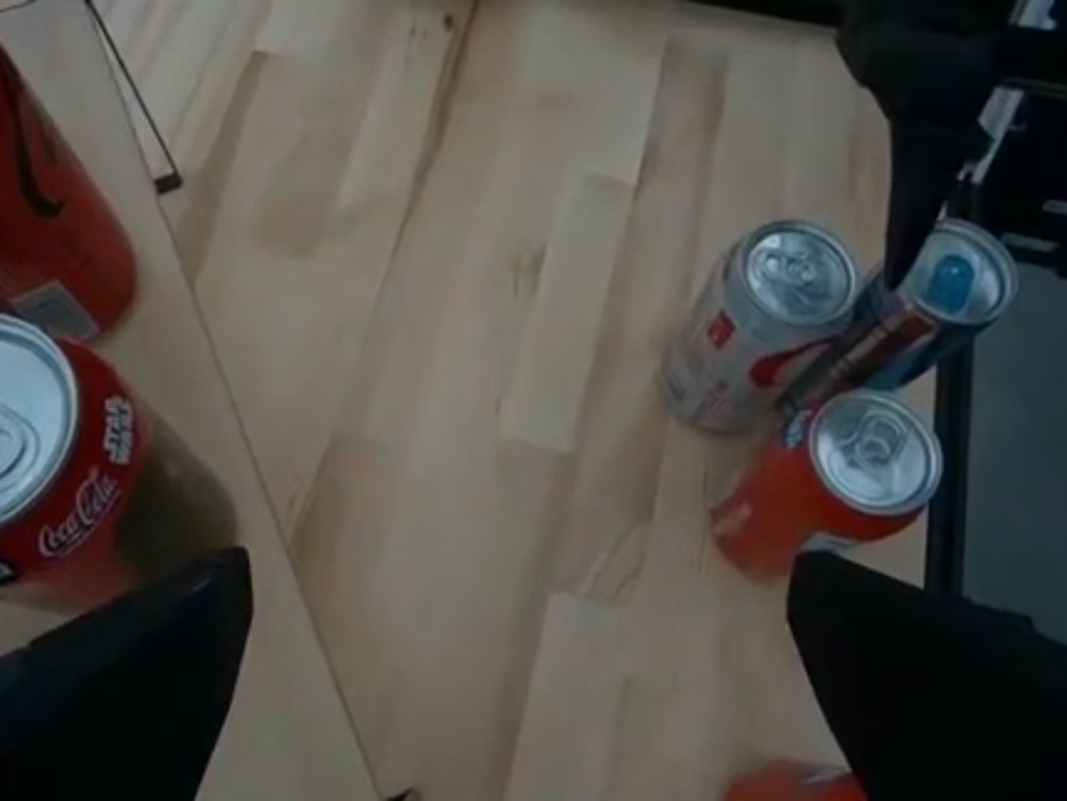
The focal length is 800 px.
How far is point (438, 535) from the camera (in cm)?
43.8
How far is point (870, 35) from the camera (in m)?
0.253
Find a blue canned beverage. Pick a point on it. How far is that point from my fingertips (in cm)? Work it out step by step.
Where the fingertips would meet: pixel (529, 592), depth ~ 11.0 cm
Blue canned beverage: pixel (924, 317), depth ~ 34.1 cm
Ahead = object depth - fingertip depth = 34.1 - 11.0 = 23.1 cm
Right of the fingertips ~ 19.2 cm
Down from the fingertips ~ -7.7 cm
Straight-line distance = sqrt(ahead**2 + right**2 + down**2) = sqrt(23.1**2 + 19.2**2 + (-7.7)**2) = 31.0 cm
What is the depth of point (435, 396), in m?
0.466
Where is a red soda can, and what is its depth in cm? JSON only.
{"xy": [23, 483], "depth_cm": 16.9}
